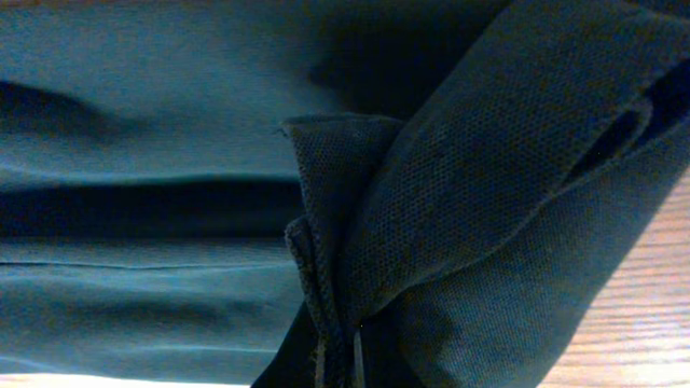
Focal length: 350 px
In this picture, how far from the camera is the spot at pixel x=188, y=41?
~10.2 cm
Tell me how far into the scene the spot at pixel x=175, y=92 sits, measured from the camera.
~10.8 cm
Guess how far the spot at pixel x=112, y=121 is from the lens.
~11.3 cm
